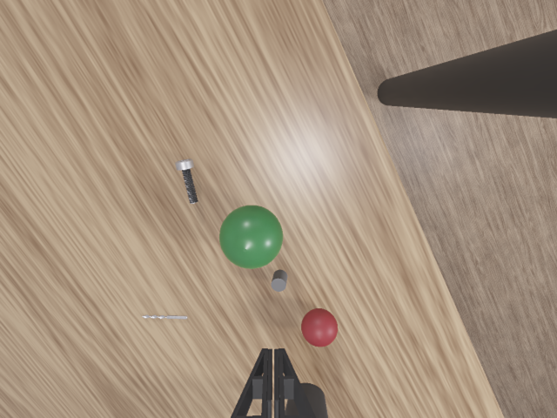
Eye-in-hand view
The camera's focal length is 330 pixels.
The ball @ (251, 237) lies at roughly 313 mm from the camera.
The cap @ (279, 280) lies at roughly 373 mm from the camera.
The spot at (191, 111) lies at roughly 346 mm from the camera.
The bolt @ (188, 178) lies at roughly 355 mm from the camera.
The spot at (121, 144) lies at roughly 365 mm from the camera.
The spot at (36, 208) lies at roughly 402 mm from the camera.
